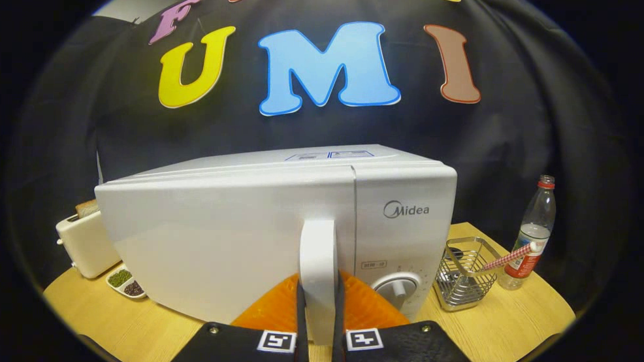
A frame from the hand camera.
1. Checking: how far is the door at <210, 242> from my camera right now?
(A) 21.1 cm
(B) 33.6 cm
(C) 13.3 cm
C
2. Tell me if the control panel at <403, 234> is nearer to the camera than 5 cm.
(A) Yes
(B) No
B
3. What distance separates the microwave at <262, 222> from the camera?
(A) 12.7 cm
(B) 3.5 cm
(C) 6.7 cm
A
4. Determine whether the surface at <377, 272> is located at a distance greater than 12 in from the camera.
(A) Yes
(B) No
B
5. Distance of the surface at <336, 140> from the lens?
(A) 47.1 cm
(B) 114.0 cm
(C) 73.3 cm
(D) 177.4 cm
A
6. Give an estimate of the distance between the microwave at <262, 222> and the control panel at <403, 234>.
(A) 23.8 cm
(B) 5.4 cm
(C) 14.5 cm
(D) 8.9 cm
D
